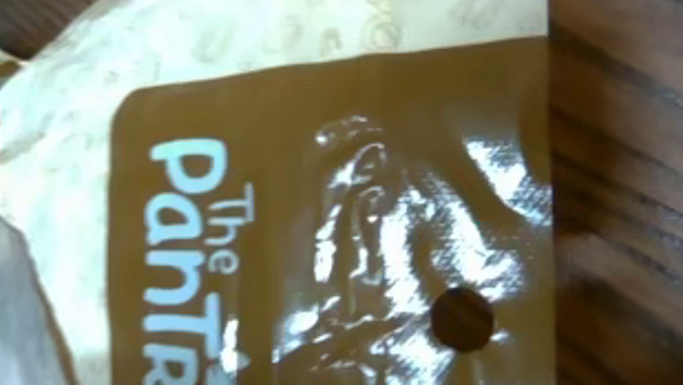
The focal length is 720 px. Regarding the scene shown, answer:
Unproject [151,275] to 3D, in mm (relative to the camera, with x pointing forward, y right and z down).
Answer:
(123, -34, 15)

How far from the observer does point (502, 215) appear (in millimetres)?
108

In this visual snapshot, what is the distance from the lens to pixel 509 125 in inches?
4.30

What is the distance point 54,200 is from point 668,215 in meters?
0.105

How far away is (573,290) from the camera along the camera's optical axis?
0.123 meters

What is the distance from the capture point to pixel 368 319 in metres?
0.111

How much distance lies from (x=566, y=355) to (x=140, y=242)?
0.246ft

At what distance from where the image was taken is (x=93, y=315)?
12.9 centimetres

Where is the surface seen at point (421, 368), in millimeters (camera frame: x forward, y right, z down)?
(108, 11, 26)

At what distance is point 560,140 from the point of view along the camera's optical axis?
12.2cm

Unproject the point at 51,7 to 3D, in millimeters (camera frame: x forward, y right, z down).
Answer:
(192, -81, -52)

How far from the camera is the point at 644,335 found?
118 millimetres

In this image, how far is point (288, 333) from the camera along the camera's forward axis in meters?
0.114

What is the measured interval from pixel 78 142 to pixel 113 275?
26 millimetres

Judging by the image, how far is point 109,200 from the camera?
126mm
